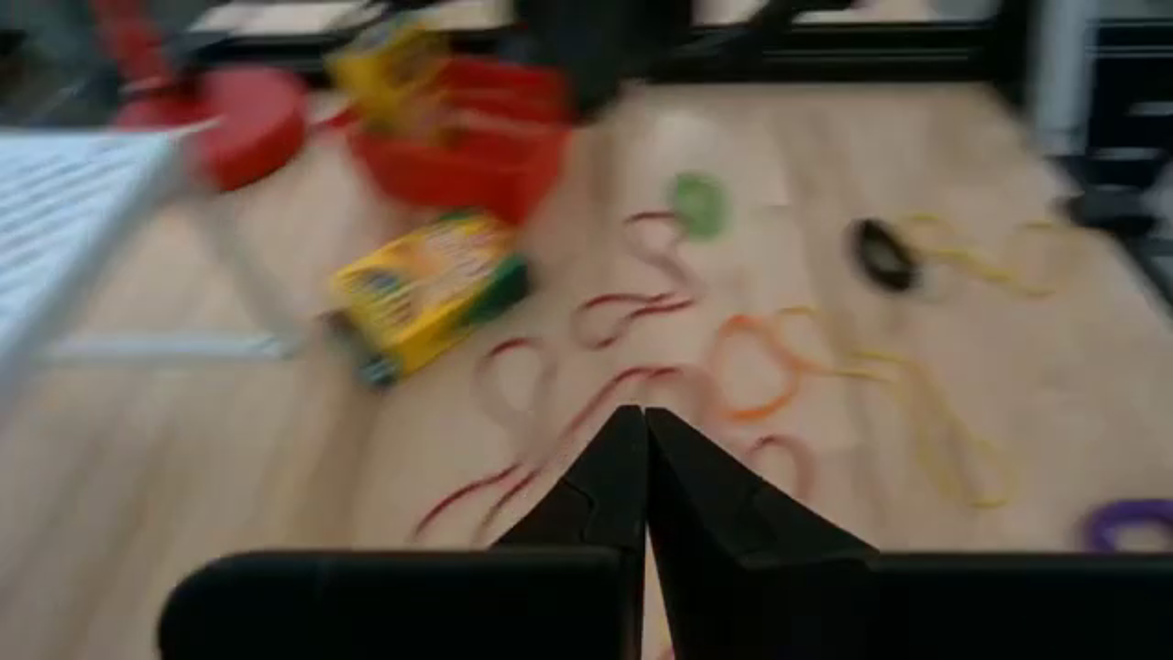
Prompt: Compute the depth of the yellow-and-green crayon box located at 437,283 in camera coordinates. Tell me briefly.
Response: 13.3 inches, roughly.

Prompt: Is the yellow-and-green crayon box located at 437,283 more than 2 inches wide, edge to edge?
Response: yes

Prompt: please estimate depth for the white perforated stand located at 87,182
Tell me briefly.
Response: About 8.8 inches from the camera.

